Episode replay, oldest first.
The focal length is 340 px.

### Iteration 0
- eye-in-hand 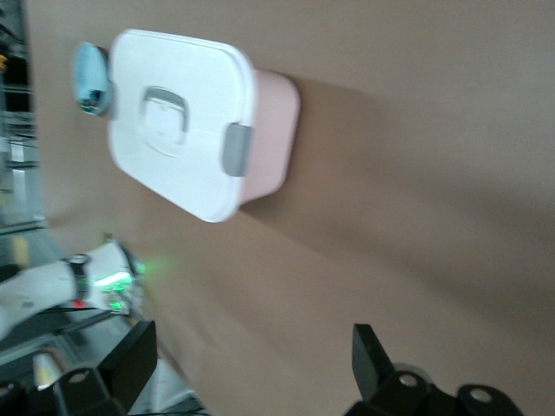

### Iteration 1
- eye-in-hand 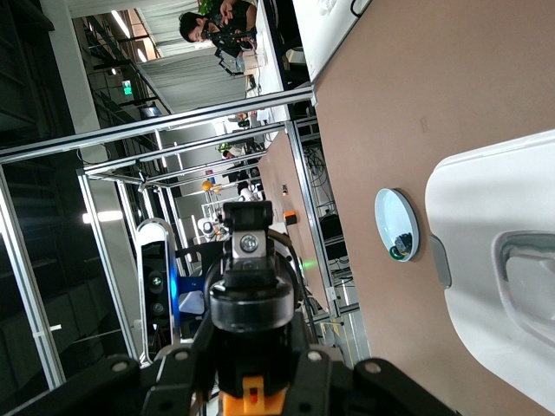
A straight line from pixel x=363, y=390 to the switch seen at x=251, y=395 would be 0.048m long.
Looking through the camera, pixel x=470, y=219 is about 0.329m away.
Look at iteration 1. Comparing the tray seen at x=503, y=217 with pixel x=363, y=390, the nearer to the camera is pixel x=363, y=390.
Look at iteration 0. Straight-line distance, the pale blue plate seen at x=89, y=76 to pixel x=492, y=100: 0.967m.
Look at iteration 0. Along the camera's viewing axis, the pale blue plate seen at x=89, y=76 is 0.914m out.
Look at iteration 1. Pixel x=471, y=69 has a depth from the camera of 0.492m.
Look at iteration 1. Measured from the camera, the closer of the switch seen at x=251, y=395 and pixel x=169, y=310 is the switch seen at x=251, y=395.
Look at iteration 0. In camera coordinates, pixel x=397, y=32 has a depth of 0.423m.
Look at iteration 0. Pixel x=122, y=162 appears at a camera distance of 0.595m.
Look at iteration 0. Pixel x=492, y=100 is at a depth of 0.373m.
